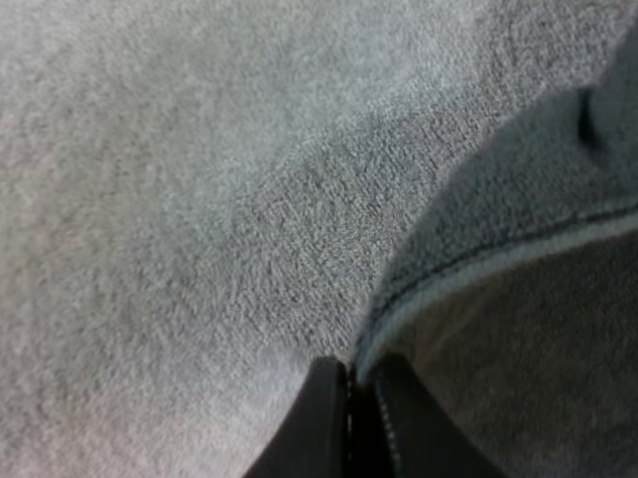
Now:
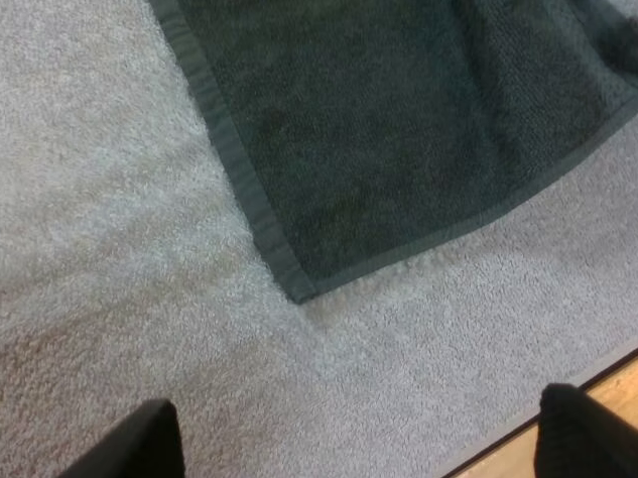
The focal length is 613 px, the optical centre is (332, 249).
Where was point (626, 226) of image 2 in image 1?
out of view
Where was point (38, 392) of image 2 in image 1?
out of view
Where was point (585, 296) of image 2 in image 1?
out of view
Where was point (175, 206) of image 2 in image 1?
out of view
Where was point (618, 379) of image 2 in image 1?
out of view
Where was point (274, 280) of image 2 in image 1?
out of view
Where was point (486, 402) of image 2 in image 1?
out of view
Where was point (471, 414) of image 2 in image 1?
out of view
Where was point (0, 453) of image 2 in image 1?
out of view
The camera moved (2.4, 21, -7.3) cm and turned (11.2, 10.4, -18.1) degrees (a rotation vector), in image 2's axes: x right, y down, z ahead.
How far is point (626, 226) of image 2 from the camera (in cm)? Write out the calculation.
Same point in image 1: out of view, so can't triangulate
Estimated depth ≈ 35.7 cm
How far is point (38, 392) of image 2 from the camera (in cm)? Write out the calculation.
Same point in image 1: out of view, so can't triangulate
Estimated depth ≈ 29.0 cm
